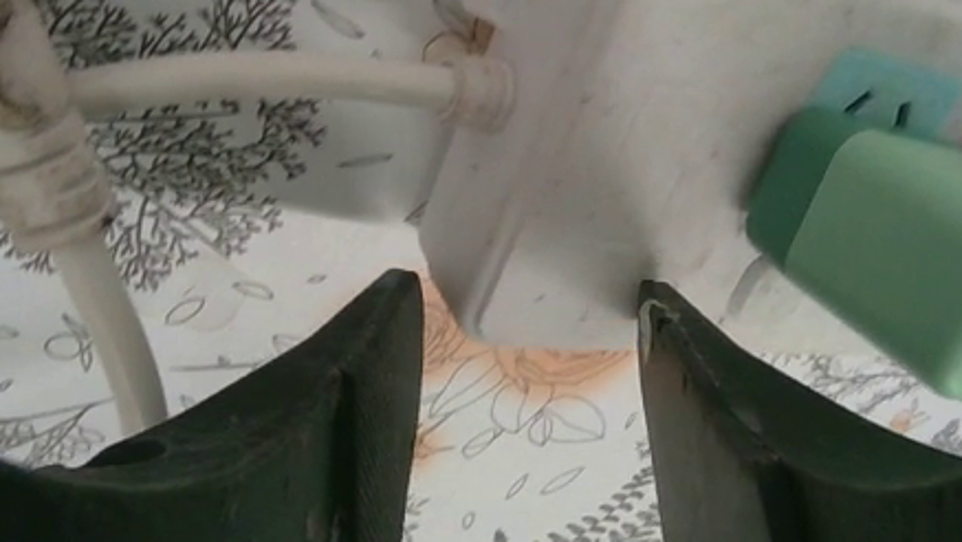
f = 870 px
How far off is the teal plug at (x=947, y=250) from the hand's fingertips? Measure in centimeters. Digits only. 6.7
